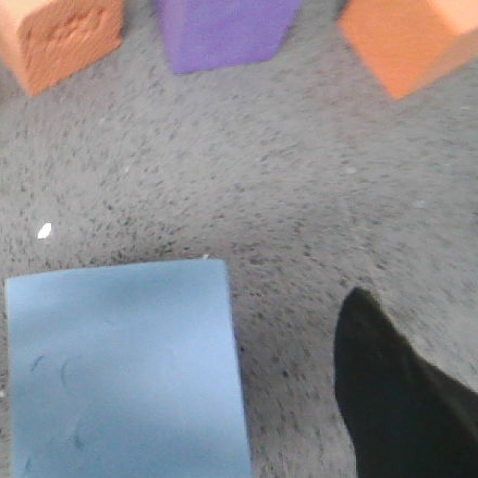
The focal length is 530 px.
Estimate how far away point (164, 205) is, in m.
0.275
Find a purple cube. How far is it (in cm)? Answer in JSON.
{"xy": [206, 33], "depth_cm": 26.8}
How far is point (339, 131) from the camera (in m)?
0.298
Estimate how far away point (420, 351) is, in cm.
26.4
